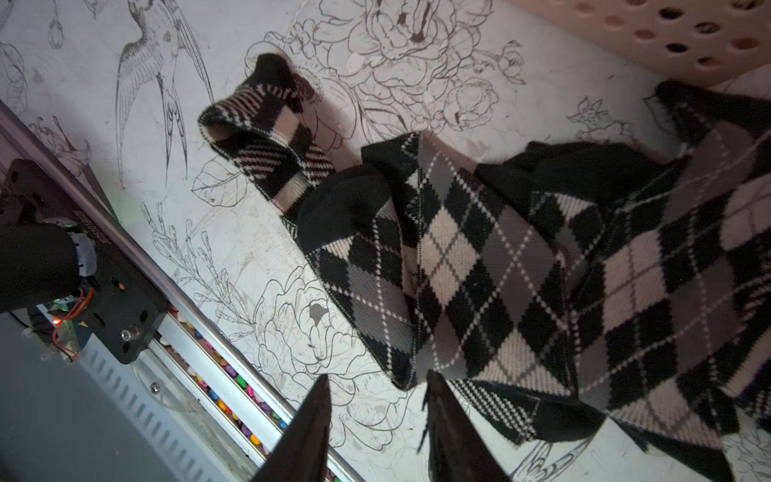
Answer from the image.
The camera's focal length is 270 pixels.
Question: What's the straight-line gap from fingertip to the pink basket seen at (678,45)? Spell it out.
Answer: twenty centimetres

